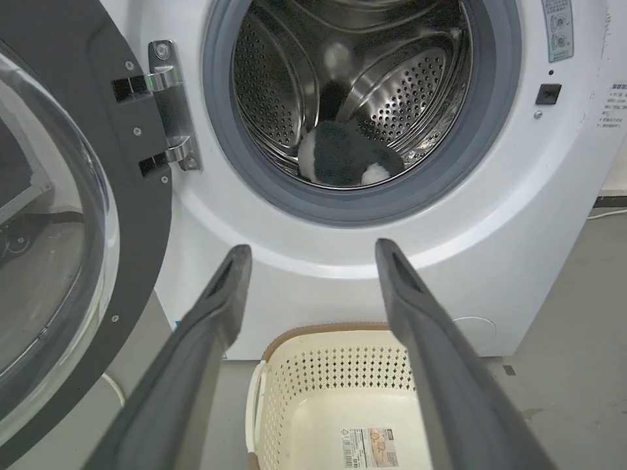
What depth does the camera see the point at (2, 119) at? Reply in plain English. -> The depth of the point at (2, 119) is 23.3 centimetres.
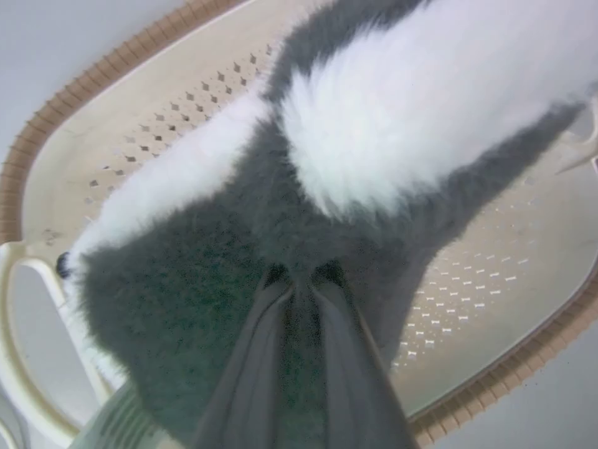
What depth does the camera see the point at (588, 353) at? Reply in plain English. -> The depth of the point at (588, 353) is 28.8 centimetres.
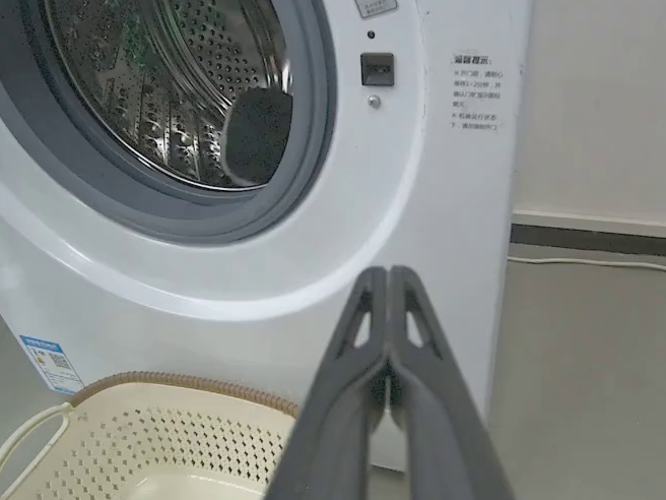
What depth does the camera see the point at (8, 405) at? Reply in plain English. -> The depth of the point at (8, 405) is 81.4 centimetres.
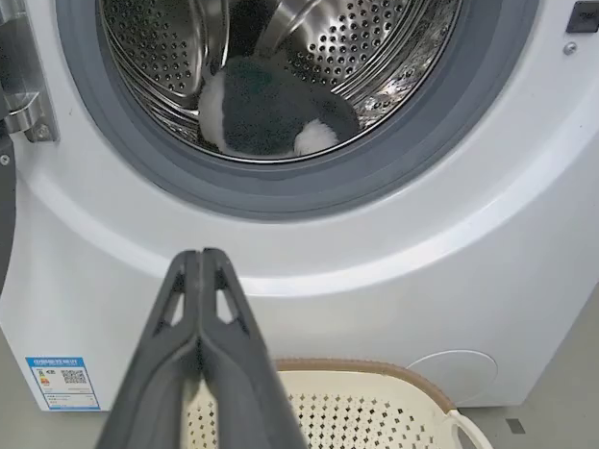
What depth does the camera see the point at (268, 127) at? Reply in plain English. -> The depth of the point at (268, 127) is 50.2 centimetres.
